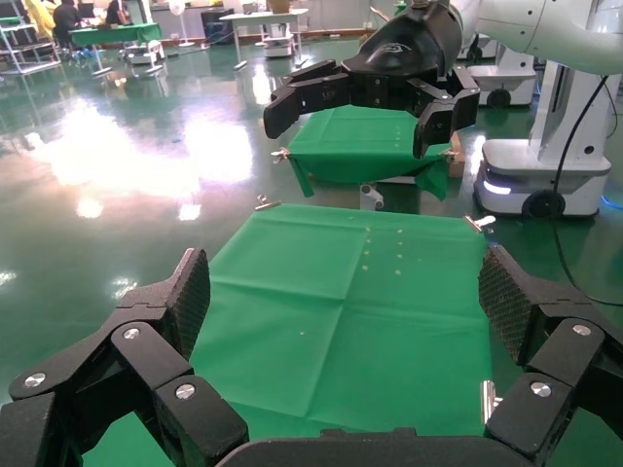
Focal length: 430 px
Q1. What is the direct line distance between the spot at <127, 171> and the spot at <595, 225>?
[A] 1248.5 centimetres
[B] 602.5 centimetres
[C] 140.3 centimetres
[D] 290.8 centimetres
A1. D

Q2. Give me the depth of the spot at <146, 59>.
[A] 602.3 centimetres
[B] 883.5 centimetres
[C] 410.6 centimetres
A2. A

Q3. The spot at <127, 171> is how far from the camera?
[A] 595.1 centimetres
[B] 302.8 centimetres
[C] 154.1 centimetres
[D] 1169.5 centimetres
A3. B

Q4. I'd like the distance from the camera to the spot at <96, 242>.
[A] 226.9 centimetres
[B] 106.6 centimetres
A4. A

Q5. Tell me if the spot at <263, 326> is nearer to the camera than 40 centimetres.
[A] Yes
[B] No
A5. B

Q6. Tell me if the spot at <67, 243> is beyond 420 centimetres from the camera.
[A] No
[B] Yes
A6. A

